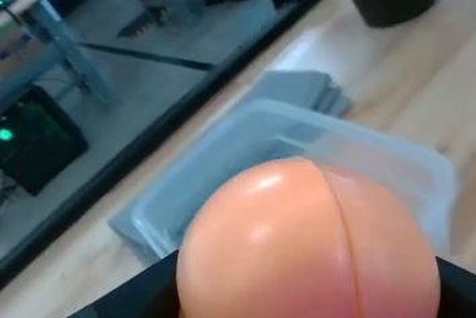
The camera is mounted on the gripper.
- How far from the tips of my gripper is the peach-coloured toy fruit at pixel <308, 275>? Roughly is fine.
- about 0.04 metres
